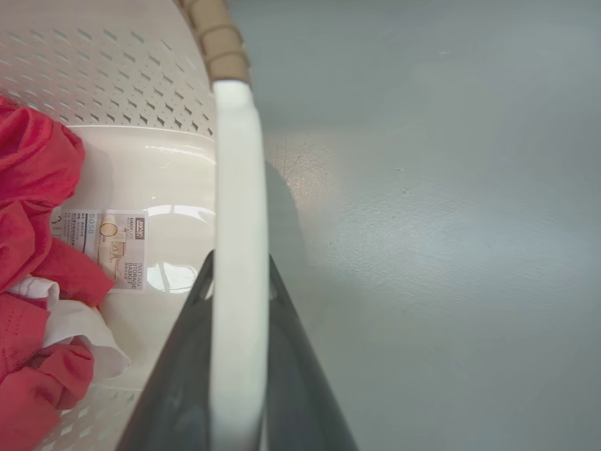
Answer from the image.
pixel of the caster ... Not in this picture.
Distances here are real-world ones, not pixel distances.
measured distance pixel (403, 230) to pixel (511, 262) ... 64mm.
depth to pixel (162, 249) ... 209mm.
